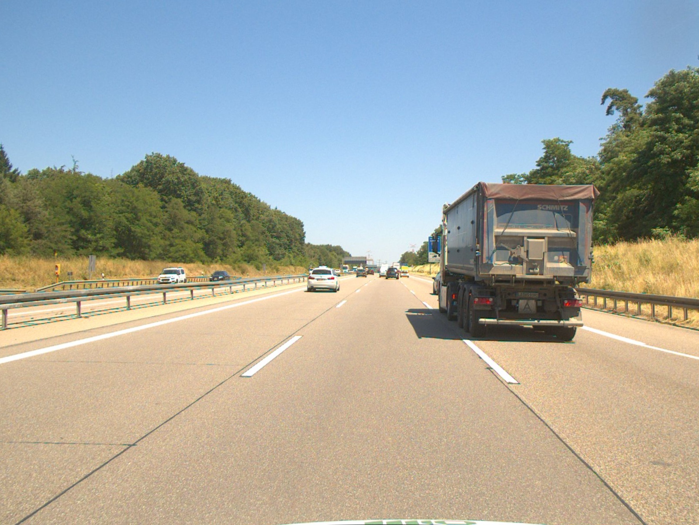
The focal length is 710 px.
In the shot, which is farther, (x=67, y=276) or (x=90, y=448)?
(x=67, y=276)

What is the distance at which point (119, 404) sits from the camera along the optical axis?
25.5 ft

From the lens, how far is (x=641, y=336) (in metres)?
16.9

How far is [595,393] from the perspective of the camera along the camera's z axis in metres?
8.75

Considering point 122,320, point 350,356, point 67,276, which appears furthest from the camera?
point 67,276

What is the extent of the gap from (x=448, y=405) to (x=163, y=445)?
323 cm

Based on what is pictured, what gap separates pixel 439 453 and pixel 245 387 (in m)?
3.76

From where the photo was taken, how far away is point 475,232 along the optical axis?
15893 mm

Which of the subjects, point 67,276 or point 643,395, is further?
point 67,276

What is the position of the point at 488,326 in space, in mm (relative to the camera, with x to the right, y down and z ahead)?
(2948, 1299, 14879)

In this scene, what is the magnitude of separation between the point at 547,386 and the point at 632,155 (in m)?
57.3

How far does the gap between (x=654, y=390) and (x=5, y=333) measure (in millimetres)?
13404

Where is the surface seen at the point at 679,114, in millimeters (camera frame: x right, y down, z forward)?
(25131, -10707, 52608)

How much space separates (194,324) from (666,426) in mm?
13468

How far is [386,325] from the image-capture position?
62.2 feet

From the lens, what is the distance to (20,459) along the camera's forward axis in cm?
561

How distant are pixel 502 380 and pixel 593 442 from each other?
11.7 ft

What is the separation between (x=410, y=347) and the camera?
13.7 m

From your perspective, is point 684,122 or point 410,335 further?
point 684,122

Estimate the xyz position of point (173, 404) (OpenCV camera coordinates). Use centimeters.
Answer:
(-194, 149, 790)

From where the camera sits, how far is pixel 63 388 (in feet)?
28.9

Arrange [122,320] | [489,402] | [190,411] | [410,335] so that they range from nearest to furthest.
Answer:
[190,411] < [489,402] < [410,335] < [122,320]

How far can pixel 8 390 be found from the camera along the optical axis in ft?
28.4
